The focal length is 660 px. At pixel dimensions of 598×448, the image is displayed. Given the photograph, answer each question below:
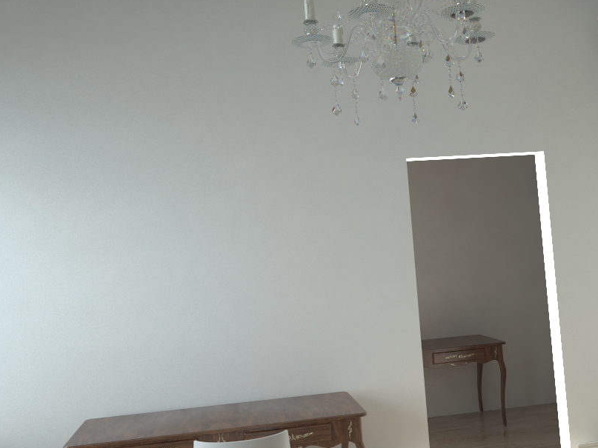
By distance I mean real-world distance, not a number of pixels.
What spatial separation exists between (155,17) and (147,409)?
2250 mm

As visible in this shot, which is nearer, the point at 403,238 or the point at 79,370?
the point at 79,370

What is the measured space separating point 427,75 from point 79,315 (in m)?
2.49

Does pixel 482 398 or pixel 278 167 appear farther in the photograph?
pixel 482 398

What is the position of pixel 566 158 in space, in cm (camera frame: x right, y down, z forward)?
(170, -42, 412)

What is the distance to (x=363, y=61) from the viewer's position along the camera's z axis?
6.55ft

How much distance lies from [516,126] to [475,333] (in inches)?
87.5

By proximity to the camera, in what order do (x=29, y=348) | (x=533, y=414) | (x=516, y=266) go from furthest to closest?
1. (x=516, y=266)
2. (x=533, y=414)
3. (x=29, y=348)

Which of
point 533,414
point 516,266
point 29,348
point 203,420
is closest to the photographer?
point 203,420

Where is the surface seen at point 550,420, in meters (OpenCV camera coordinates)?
(2.00, 1.56, 5.15)

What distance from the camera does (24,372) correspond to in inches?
144

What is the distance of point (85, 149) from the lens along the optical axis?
3.77m

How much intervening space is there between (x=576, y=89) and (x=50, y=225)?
3.31 metres

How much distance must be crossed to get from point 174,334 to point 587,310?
8.34ft

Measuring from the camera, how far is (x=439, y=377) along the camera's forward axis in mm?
5597

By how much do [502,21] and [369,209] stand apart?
1.49 m

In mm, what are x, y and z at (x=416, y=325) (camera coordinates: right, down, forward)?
(706, 612, 3938)

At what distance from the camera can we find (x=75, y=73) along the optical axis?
12.4 feet

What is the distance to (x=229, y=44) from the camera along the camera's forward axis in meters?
3.90

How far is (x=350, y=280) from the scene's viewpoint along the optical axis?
154 inches

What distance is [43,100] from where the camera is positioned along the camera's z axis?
12.3 ft

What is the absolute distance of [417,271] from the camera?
5.62 meters

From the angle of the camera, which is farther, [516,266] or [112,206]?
[516,266]
